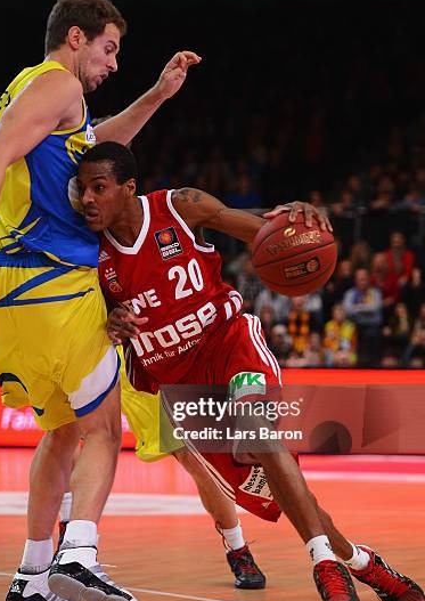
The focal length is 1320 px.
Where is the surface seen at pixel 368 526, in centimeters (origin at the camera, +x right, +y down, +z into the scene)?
(92, 133, 775)

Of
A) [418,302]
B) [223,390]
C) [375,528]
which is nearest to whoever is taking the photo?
[223,390]

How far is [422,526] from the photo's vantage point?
770 cm

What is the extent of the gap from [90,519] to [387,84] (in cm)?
1542

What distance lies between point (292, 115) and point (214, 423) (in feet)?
47.7

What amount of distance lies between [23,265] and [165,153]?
1519cm

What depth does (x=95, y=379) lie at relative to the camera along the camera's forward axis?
15.8 feet

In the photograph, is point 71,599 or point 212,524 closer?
point 71,599

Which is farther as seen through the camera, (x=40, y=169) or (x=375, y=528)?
(x=375, y=528)

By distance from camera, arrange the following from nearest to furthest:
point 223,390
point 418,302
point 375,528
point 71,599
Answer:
point 71,599 → point 223,390 → point 375,528 → point 418,302

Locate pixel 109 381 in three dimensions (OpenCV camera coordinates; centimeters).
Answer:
(-38, 30, 487)

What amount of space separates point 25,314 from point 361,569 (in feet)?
5.23

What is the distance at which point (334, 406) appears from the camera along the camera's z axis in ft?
38.8

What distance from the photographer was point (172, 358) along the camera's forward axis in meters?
5.32

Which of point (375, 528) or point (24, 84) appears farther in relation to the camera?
point (375, 528)

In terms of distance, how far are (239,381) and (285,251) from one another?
1.75ft

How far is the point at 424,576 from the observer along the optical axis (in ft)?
19.3

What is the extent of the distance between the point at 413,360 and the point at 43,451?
27.2ft

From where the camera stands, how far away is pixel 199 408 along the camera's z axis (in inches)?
214

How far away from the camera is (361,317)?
13.6 m

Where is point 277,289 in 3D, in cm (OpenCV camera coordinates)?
(25, -4, 508)

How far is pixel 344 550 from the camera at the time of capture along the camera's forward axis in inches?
196

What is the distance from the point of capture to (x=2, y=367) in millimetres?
4921
